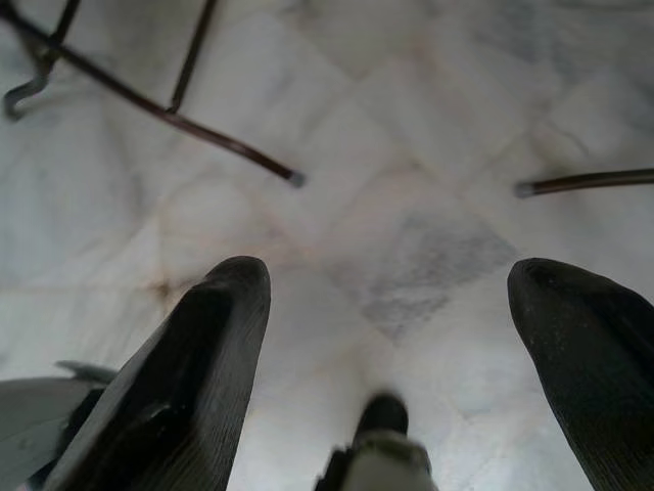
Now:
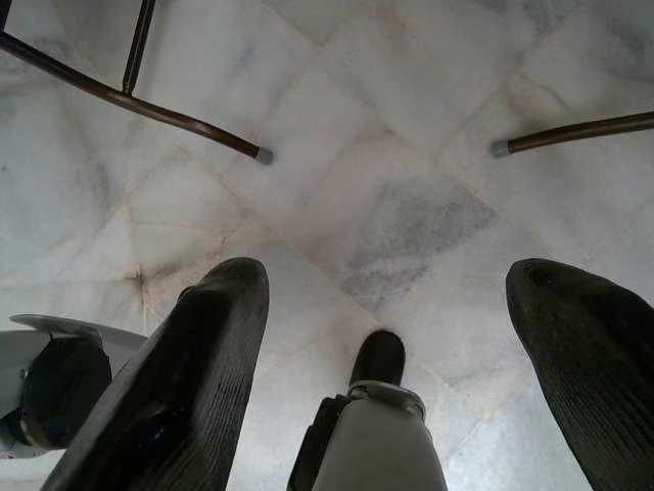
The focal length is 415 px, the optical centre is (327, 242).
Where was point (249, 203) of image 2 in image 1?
[278, 223]
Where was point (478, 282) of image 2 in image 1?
[497, 318]
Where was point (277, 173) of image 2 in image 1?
[307, 196]
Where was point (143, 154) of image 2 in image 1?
[178, 169]
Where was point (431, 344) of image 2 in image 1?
[447, 375]
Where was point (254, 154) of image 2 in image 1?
[287, 177]
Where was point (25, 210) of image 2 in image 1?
[59, 213]
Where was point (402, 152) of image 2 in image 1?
[428, 186]
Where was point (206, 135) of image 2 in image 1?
[242, 154]
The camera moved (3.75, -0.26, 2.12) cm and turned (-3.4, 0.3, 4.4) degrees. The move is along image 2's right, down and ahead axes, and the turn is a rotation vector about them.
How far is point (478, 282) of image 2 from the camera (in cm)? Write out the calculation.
In image 1: (497, 318)
Lens distortion: small
Without the rotation = (497, 318) rotated by (3.4, -0.3, -4.4) degrees = (497, 280)
Shift in x = 497 - 478 = 19 px
Pixels from centre = 497 - 327 = 170 px
Depth = (focal length * move right - pixels from centre * move ahead) / shift = (415 * 3.75 - 170 * 2.12) / 19 = (1556.25 - 360.4) / 19 = 1195.85 / 19 = 62.9 cm
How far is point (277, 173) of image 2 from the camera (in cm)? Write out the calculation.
In image 1: (307, 196)
Lens distortion: small
Without the rotation = (307, 196) rotated by (3.4, -0.3, -4.4) degrees = (300, 173)
Shift in x = 300 - 277 = 23 px
Pixels from centre = 300 - 327 = -27 px
Depth = (focal length * move right - pixels from centre * move ahead) / shift = (415 * 3.75 - (-27) * 2.12) / 23 = (1556.25 - (-57.24)) / 23 = 1613.49 / 23 = 70.2 cm
